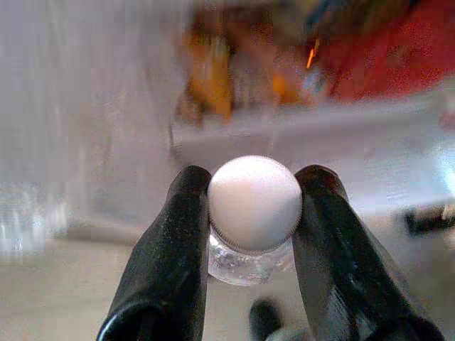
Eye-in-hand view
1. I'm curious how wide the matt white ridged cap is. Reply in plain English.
Just about 1.1 inches.
